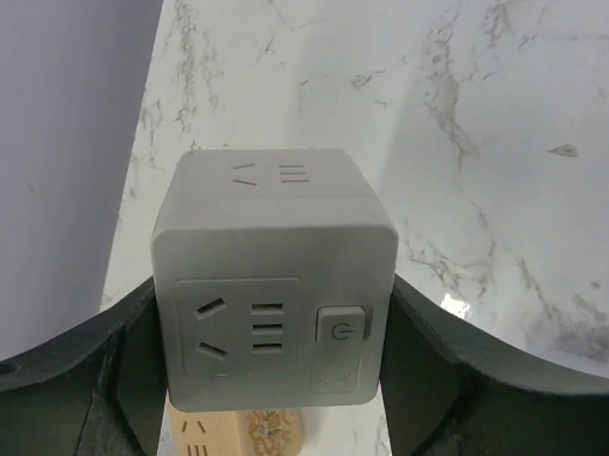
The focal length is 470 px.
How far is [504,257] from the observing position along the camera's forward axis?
0.235 meters

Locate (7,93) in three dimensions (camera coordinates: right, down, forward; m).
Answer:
(-0.213, -0.097, 0.325)

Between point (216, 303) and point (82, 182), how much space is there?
1.112 feet

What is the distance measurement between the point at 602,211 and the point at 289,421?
200 millimetres

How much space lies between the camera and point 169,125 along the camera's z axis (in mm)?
347

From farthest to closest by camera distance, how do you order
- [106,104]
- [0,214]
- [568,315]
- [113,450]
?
[106,104] → [0,214] → [568,315] → [113,450]

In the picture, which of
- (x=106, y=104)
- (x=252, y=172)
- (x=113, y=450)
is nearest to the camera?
(x=113, y=450)

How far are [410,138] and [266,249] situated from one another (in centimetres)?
17.3

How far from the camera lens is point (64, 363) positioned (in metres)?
0.076

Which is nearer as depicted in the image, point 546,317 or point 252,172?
point 252,172

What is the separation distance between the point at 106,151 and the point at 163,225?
1.117 feet

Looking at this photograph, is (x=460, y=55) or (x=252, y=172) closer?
(x=252, y=172)

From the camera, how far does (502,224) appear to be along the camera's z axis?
235mm

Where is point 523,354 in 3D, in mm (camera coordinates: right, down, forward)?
(38, 22, 83)

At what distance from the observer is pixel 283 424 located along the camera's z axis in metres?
0.277

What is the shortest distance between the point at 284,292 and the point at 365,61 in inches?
7.67

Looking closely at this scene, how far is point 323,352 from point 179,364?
0.037m

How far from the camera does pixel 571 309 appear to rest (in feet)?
0.727

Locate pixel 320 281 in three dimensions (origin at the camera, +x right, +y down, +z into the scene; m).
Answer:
(0.004, 0.013, 0.112)

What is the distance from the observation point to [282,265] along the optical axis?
108 mm

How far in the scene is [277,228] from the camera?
0.341 feet

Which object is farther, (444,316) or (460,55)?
(460,55)

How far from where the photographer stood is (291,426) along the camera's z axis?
284 millimetres
